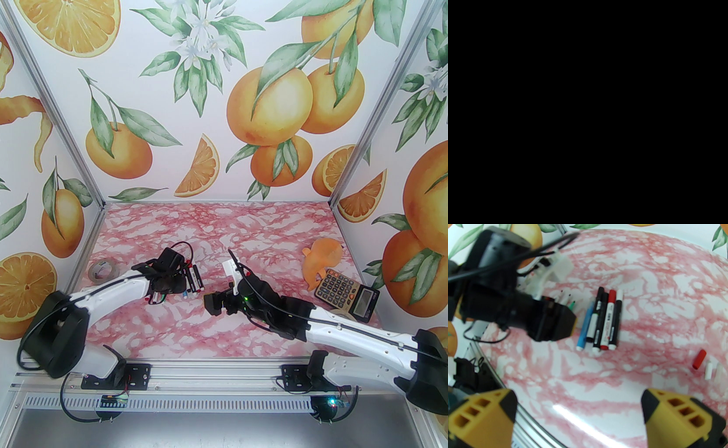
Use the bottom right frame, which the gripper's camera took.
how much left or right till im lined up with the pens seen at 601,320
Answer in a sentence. I need to move sideways to line up with the pens seen at 601,320, and the move is 4.4cm to the right.
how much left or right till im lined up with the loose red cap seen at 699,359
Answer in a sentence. I need to move sideways to line up with the loose red cap seen at 699,359, and the move is 21.9cm to the right.
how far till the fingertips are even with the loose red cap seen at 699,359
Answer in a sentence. Ignoring sideways offset, the loose red cap seen at 699,359 is ahead of the fingertips along the gripper's axis by 8.7cm.
